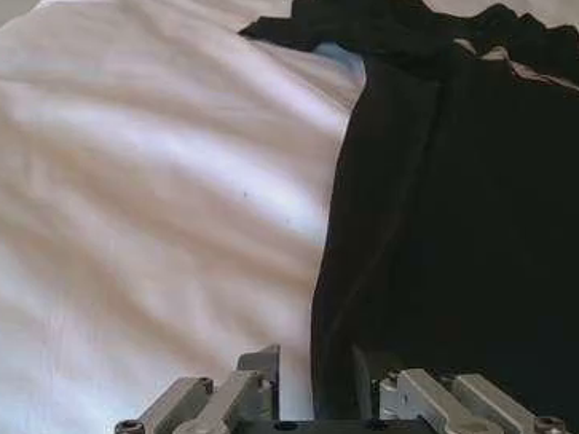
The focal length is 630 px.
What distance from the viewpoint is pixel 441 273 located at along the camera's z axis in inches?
11.61

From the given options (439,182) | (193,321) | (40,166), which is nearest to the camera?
(193,321)

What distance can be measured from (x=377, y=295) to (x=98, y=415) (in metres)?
0.124

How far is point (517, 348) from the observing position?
26.5 centimetres

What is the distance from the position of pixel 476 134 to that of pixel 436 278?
157mm

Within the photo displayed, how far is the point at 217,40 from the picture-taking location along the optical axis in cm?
52.8

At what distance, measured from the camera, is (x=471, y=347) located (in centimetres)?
26.2

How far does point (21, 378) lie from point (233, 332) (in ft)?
0.251

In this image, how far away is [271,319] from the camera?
0.251 metres

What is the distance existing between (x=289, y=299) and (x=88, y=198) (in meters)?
0.109

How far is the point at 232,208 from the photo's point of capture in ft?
1.035

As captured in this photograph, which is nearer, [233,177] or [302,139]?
[233,177]

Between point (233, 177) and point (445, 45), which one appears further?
point (445, 45)

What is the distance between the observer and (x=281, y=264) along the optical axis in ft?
0.928

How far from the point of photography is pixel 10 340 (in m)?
0.216

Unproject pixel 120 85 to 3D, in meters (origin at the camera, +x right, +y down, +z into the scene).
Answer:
(-0.112, -0.087, 0.414)

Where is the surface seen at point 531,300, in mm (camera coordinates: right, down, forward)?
(112, 39, 290)

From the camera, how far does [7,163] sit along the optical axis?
308 mm

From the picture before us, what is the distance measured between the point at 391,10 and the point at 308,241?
50.4 cm

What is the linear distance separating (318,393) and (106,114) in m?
0.230

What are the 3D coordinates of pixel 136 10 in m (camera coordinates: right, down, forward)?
(-0.139, -0.188, 0.571)

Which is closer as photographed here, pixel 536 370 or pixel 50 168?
pixel 536 370

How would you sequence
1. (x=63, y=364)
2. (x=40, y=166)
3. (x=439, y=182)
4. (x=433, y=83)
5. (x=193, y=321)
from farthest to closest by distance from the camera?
(x=433, y=83), (x=439, y=182), (x=40, y=166), (x=193, y=321), (x=63, y=364)
